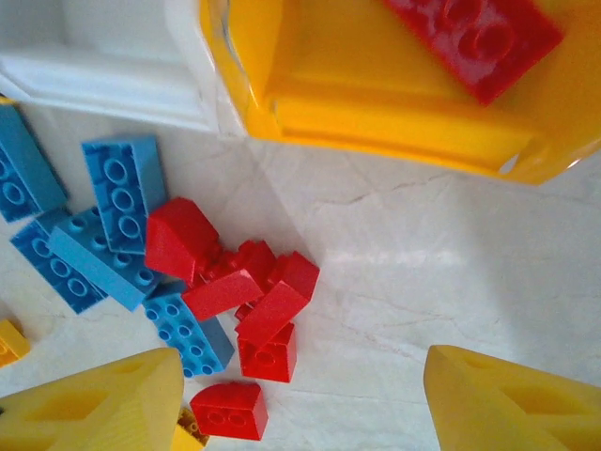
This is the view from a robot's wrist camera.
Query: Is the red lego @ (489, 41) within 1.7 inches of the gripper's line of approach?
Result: Nope
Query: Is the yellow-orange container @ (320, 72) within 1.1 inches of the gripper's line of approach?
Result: Nope
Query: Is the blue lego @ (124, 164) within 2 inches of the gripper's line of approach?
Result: Nope
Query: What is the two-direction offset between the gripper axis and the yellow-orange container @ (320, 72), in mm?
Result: Right 9 millimetres, then up 61 millimetres
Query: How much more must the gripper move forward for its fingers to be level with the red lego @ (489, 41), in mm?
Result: 79 millimetres
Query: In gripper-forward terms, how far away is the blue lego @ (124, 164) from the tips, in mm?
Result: 115 millimetres
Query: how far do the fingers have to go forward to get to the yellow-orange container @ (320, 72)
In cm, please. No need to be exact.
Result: 11 centimetres
